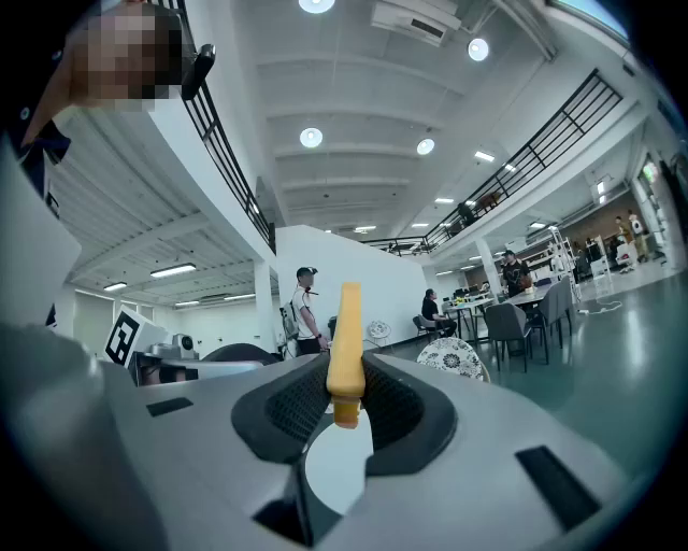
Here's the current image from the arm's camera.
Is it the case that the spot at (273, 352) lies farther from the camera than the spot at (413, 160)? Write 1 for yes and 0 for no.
0
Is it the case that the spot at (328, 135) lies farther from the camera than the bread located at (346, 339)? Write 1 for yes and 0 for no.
1
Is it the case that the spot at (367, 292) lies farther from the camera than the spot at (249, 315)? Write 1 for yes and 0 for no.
0
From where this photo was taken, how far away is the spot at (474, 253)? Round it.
5.2 metres
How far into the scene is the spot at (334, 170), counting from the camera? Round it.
4.6 metres
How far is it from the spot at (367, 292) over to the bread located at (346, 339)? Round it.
3.7 metres
